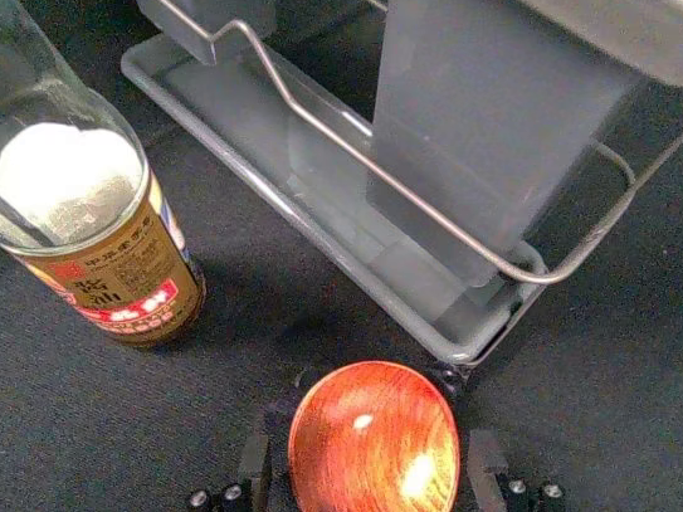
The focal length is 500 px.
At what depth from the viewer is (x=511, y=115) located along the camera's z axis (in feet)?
0.384

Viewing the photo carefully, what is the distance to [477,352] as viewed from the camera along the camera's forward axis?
7.49 inches

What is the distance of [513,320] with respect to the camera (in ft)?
0.662

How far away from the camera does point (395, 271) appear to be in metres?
0.222

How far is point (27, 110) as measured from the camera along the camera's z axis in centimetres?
10.6

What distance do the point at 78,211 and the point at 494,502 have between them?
0.135 meters

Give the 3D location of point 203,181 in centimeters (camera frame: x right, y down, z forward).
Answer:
(-6.9, -3.7, 24.6)

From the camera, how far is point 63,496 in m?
0.179

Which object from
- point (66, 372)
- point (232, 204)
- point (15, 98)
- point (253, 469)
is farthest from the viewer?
point (232, 204)

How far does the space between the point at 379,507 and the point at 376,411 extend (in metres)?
0.033

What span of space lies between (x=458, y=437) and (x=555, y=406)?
44 mm

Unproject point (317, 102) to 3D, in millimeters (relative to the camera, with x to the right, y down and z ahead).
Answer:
(-13, -81, 262)

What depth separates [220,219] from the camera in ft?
0.774

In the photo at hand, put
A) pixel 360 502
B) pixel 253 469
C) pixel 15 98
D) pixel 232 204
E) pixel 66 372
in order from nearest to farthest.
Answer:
1. pixel 15 98
2. pixel 253 469
3. pixel 360 502
4. pixel 66 372
5. pixel 232 204

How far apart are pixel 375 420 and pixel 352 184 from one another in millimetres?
114

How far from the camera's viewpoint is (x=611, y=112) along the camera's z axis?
10.8 centimetres

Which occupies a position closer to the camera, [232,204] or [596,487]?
[596,487]

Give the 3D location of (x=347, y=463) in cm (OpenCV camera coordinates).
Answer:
(0.2, 7.6, 17.9)

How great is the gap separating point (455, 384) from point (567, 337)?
0.057 m

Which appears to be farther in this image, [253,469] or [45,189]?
[253,469]

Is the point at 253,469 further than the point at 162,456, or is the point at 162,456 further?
the point at 162,456

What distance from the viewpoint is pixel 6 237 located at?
0.411 ft

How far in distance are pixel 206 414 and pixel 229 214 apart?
0.093 m
